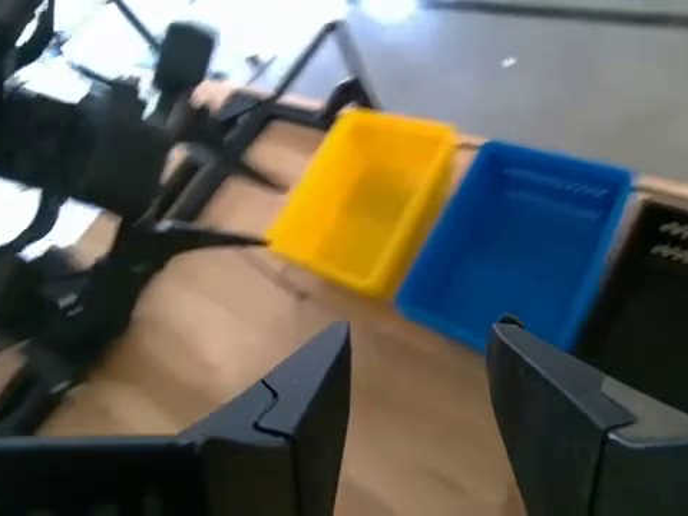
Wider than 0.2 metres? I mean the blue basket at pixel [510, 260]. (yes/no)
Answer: No
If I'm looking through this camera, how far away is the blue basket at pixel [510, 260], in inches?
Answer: Its depth is about 16.6 inches.
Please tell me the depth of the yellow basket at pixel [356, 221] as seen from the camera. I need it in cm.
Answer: It's about 49.5 centimetres away.
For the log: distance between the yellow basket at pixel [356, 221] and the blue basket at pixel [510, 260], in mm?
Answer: Estimated: 166 millimetres.
